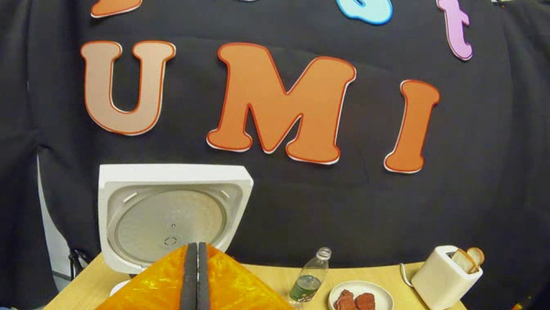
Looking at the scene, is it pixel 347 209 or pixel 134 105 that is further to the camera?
pixel 347 209

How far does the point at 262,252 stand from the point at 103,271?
1.563 ft

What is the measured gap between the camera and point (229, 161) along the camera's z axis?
0.69 m

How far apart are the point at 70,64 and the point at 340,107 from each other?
2.800 feet

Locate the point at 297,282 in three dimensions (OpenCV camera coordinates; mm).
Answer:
(72, 327, 538)

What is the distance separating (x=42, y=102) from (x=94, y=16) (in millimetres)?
384

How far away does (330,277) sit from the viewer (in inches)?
28.55

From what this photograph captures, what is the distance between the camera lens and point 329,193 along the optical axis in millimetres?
741

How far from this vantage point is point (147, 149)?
68.4cm

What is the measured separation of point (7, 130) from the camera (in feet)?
1.58

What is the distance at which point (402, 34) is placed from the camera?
64.7 cm

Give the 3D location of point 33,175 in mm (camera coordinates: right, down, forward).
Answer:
(-829, 105, 624)

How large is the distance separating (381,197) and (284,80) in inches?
19.18

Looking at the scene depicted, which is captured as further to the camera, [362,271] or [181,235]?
[362,271]

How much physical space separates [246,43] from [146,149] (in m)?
0.44

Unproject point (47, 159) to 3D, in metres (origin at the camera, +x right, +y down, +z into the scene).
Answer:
(-0.791, 0.033, 0.670)

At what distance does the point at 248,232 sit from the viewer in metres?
0.76

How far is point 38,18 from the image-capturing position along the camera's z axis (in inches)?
19.31

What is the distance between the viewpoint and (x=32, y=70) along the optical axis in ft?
1.78

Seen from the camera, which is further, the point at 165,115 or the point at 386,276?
the point at 386,276

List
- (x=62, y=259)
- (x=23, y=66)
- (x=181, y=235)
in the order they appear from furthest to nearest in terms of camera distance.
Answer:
(x=62, y=259), (x=23, y=66), (x=181, y=235)

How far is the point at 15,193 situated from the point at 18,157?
143 mm

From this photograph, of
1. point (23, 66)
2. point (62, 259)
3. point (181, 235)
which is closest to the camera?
point (181, 235)
